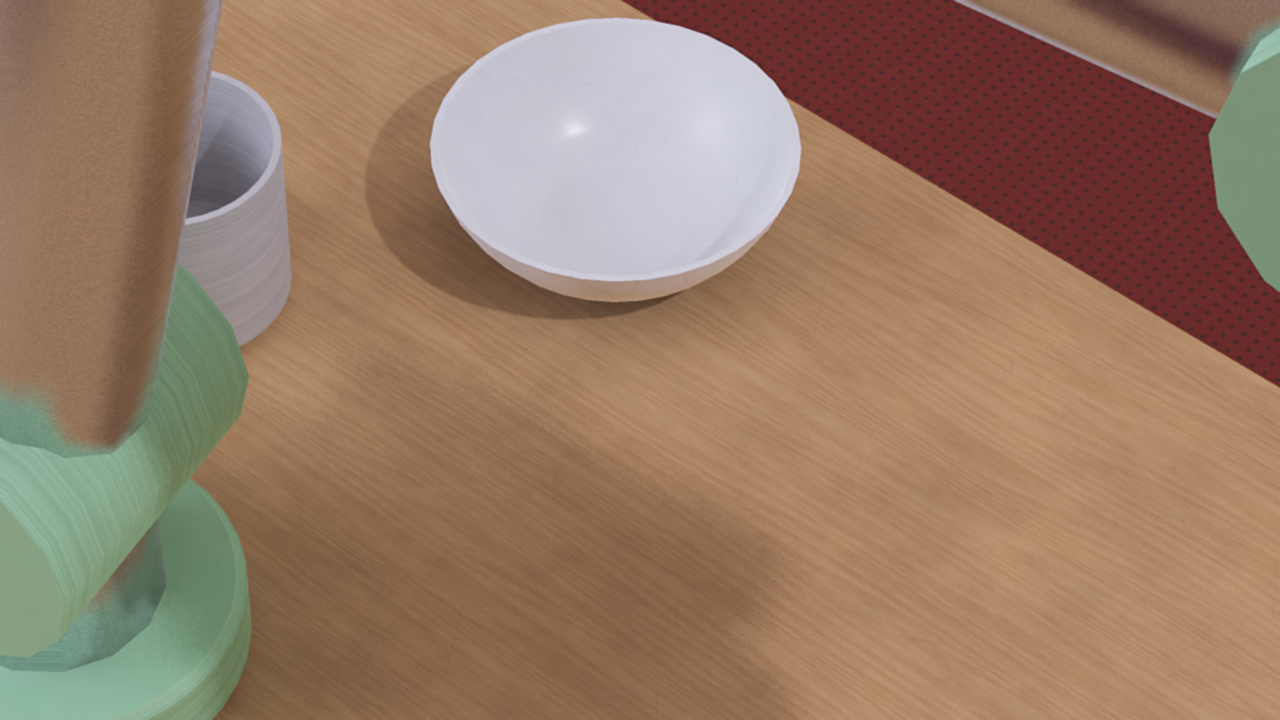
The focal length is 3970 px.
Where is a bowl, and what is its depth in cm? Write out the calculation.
Pixel: (615, 157)
Edge pixels: (432, 160), (799, 160)
Apparent size = 799 - 432 = 367 px
Physical size ≈ 14.9 cm
Depth = focal length * physical size / apparent size = 3970 * 14.9 / 367 = 161.2 cm
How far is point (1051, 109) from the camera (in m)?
2.769
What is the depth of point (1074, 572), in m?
1.530
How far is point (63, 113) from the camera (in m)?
1.203
